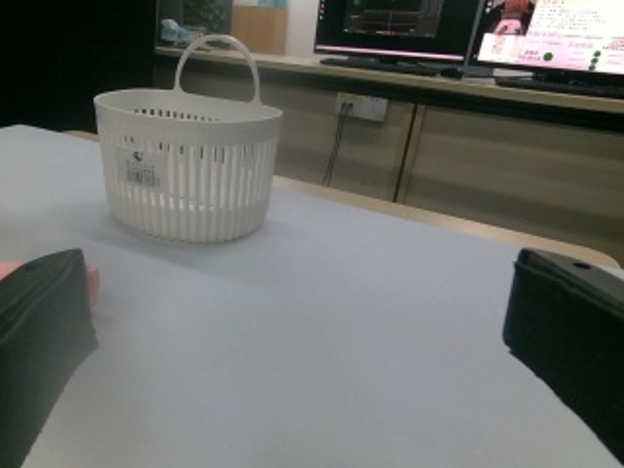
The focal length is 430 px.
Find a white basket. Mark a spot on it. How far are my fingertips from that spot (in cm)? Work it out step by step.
Where the fingertips would meet: at (292, 257), depth ≈ 11.2 cm
White basket: at (188, 143), depth ≈ 30.3 cm
Ahead = object depth - fingertip depth = 30.3 - 11.2 = 19.1 cm
Right of the fingertips ≈ -5.9 cm
Down from the fingertips ≈ -7.1 cm
Straight-line distance = √(ahead² + right² + down²) = √(19.1² + (-5.9)² + (-7.1)²) = 21.2 cm
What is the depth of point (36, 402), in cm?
6.5
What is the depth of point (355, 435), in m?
0.190
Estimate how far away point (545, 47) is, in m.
1.435
